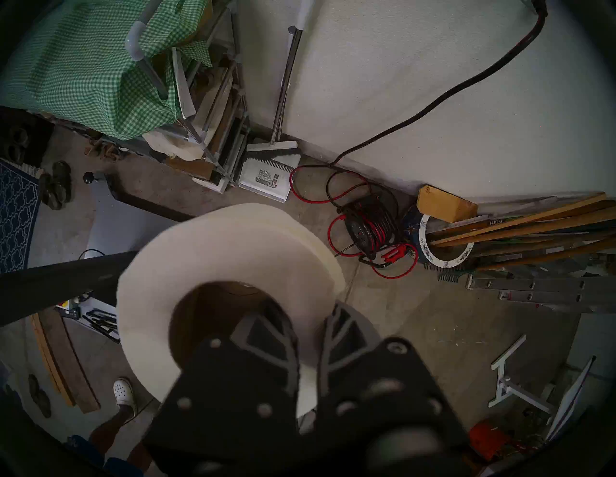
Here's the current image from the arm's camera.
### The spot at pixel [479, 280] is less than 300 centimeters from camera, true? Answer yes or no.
Yes

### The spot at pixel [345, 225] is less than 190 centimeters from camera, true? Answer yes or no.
Yes

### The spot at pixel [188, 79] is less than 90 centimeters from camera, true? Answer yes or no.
Yes

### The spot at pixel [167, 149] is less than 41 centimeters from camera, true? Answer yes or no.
No

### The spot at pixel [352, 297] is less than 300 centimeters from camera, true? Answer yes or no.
Yes

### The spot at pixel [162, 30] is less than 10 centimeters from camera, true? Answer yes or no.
No

